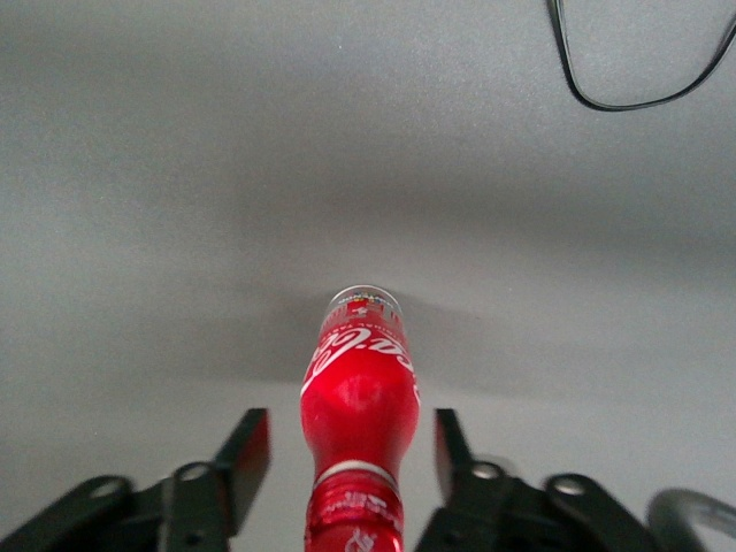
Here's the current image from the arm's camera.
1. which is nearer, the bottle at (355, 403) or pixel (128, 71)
The bottle at (355, 403).
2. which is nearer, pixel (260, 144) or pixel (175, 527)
Pixel (175, 527).
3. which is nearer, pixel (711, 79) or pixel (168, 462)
Pixel (711, 79).
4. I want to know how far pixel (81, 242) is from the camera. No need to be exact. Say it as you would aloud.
Twenty-eight centimetres.
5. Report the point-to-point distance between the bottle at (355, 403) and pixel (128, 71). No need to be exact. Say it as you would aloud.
Twenty-four centimetres.
